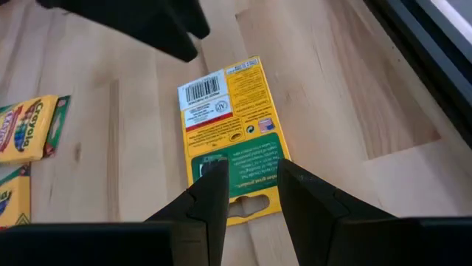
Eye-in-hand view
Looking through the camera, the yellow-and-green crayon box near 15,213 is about 208 millimetres away.
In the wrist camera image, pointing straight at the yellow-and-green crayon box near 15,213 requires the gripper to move down.
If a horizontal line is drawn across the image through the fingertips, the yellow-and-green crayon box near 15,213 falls below it.
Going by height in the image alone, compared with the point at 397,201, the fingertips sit higher.
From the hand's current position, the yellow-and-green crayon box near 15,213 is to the left.
